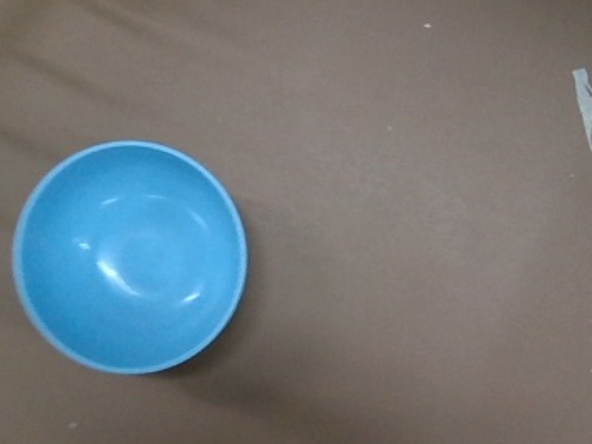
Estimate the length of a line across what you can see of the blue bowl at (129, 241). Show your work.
Physical span ≈ 13.6 cm
Edge pixels: (130, 142), (130, 373)
Apparent span = 373 - 142 = 231 px
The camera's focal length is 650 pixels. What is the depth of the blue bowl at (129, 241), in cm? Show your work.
Depth = focal length · physical span / apparent span = 650 · 13.6 / 231 = 38.3 cm
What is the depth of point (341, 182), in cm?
42.6
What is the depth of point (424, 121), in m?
0.42
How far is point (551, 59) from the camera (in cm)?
42.5
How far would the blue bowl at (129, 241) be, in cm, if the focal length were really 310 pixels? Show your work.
Depth = focal length · physical span / apparent span = 310 · 13.6 / 231 = 18.3 cm
